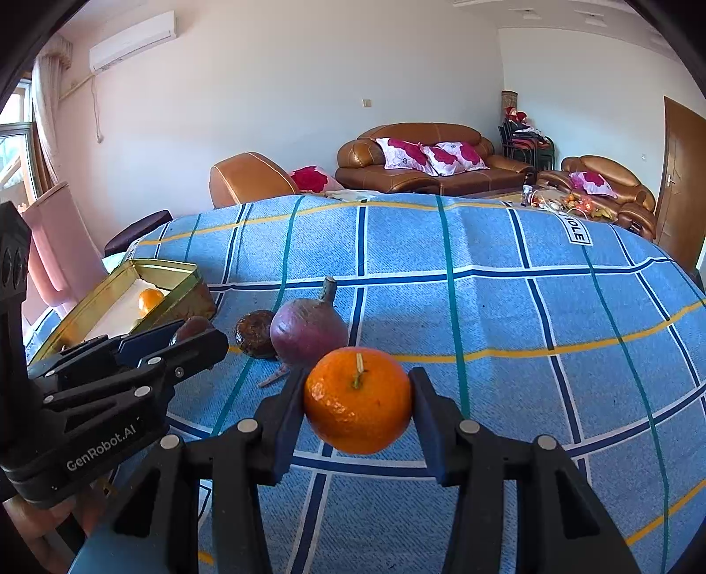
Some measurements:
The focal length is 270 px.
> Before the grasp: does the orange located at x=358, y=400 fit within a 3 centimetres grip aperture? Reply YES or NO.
NO
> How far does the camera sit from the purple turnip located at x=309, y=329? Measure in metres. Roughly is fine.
Roughly 0.17 metres
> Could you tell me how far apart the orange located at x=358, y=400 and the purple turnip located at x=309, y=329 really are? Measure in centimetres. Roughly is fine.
Roughly 8 centimetres
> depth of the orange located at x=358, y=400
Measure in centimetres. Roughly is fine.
Roughly 9 centimetres
